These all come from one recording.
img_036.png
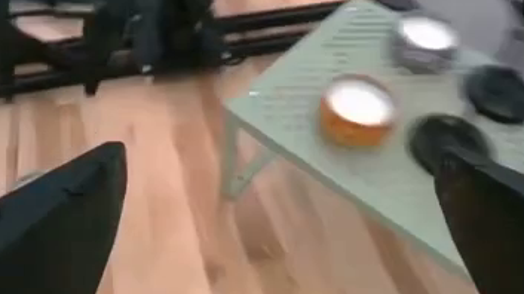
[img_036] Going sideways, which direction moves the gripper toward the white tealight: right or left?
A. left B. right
B. right
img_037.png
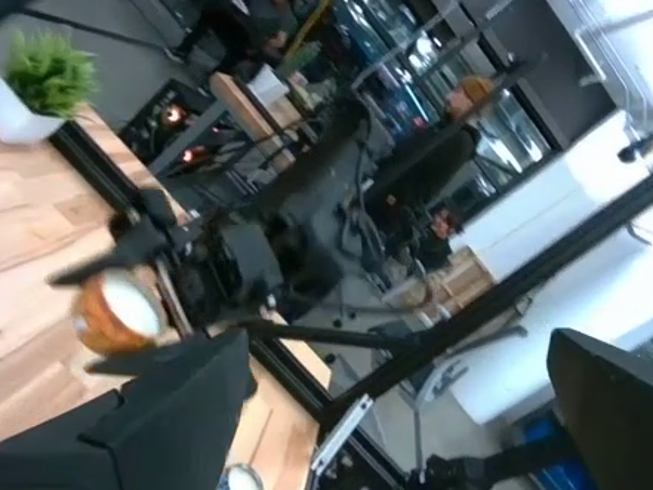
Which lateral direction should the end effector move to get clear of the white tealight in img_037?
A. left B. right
B. right
